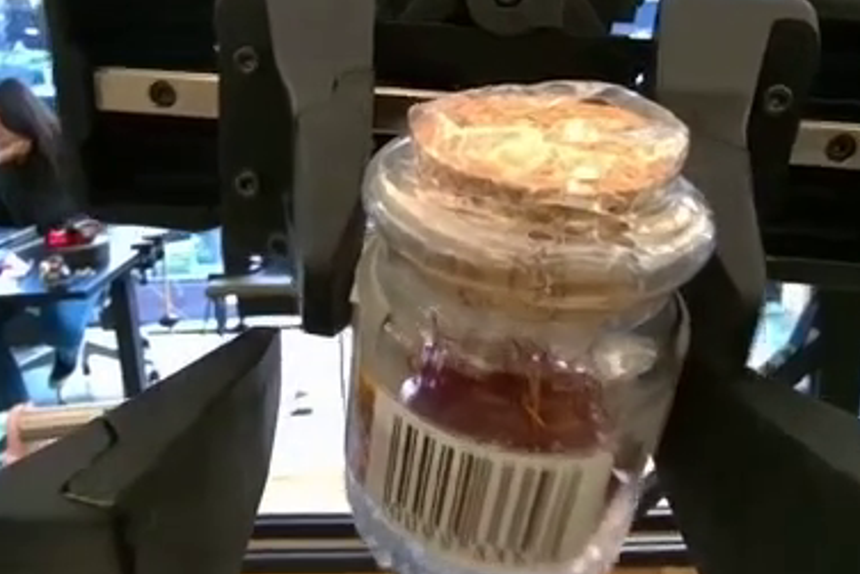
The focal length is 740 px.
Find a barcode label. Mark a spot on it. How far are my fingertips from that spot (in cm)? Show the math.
Where the fingertips would meet: at (457, 361), depth ~ 11.0 cm
Barcode label: at (497, 506), depth ~ 8.3 cm
Forward = object depth - fingertip depth = 8.3 - 11.0 = -2.7 cm
Right of the fingertips ~ 0.2 cm
Down from the fingertips ~ 1.2 cm
Total distance = sqrt(forward**2 + right**2 + down**2) = sqrt((-2.7)**2 + 0.2**2 + 1.2**2) = 3.0 cm
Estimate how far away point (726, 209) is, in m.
0.096
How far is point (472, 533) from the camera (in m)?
0.085
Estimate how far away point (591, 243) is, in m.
0.071
